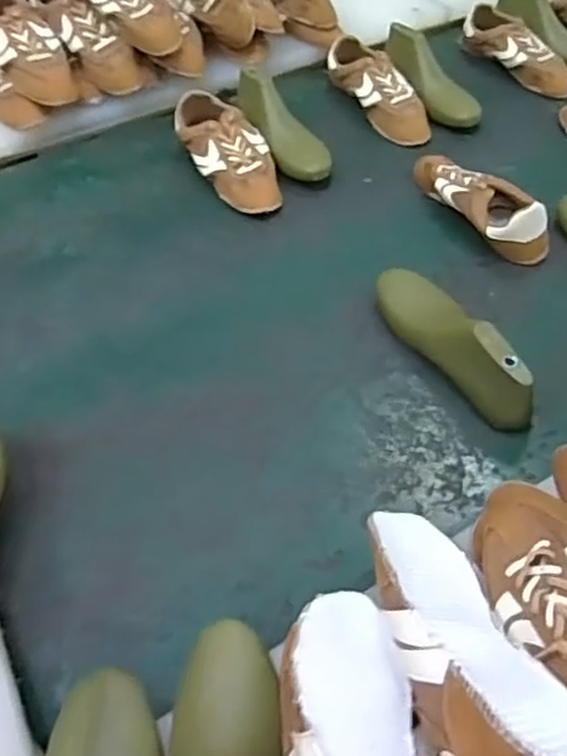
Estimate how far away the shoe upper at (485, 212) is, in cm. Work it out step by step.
Endpoints: (415, 162), (548, 251)
Actual size ~ 22.4 cm
Size in pixels = sqrt((548 - 415)**2 + (251 - 162)**2) = 160 px
Focal length ~ 700 px
Depth = focal length * actual size / size in pixels = 700 * 22.4 / 160 = 98.0 cm
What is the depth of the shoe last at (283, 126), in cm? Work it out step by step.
Endpoints: (240, 73), (326, 181)
Actual size ~ 21.4 cm
Size in pixels = sqrt((326 - 240)**2 + (181 - 73)**2) = 138 px
Depth = focal length * actual size / size in pixels = 700 * 21.4 / 138 = 108.6 cm
